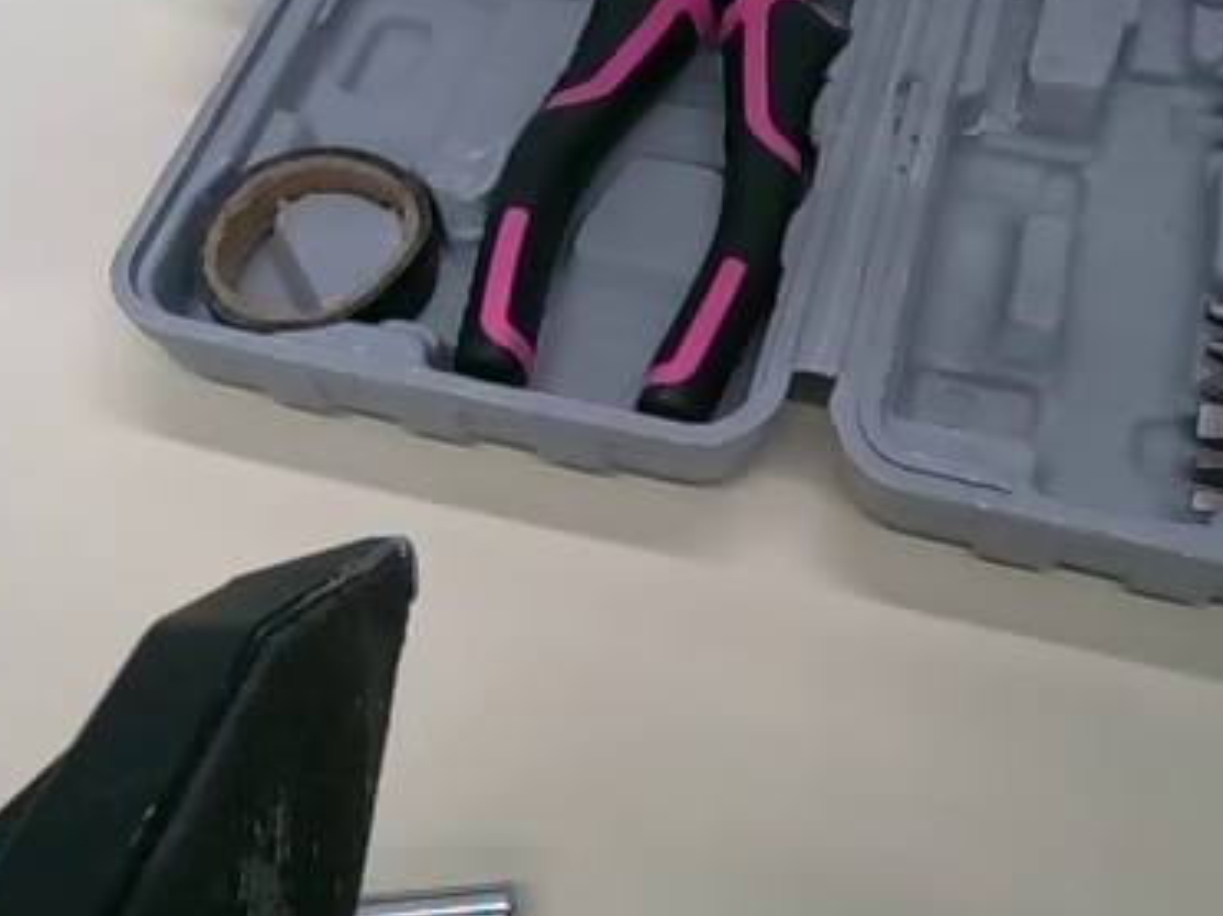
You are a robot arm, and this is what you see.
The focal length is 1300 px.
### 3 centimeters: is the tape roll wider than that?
yes

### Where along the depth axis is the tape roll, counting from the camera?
The depth is 24.0 centimeters.

